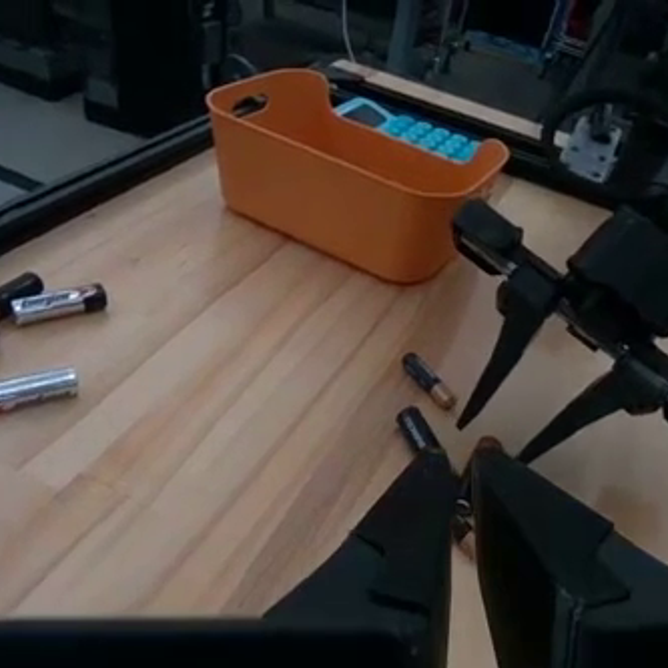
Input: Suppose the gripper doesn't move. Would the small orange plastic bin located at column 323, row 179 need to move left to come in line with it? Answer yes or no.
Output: No.
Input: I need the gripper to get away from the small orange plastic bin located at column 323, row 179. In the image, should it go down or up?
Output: Down.
